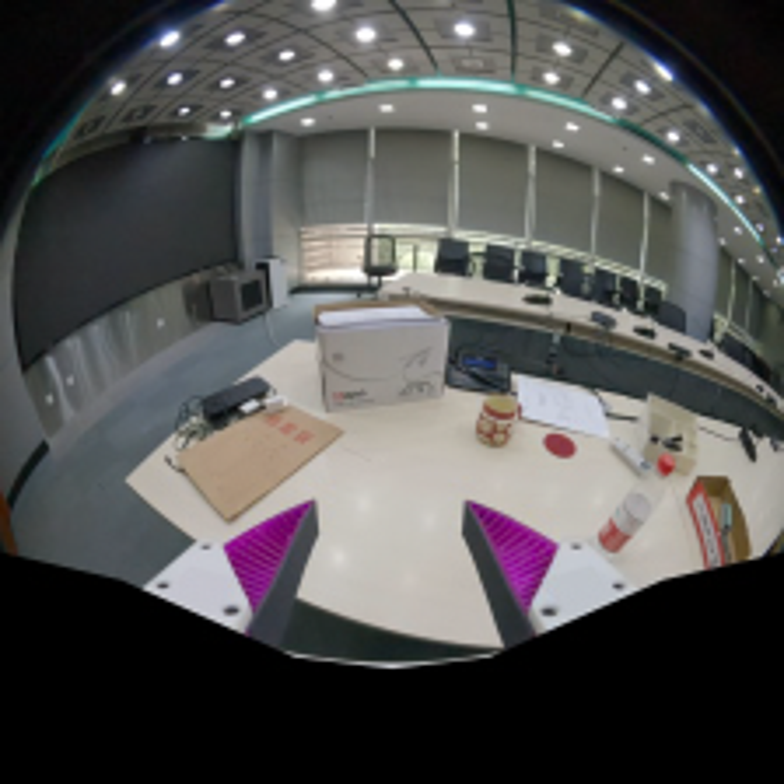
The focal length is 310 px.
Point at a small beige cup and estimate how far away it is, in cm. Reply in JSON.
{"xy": [498, 421], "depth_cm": 62.8}
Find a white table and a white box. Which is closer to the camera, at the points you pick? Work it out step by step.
White table: at (386, 474), depth ≈ 58.5 cm
White box: at (379, 351), depth ≈ 71.0 cm
Comparison: 58.5 < 71.0
Closer: white table
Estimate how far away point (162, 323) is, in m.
2.81
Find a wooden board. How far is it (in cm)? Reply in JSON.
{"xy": [257, 456], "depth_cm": 60.1}
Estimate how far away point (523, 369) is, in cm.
222.4
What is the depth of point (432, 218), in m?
4.40
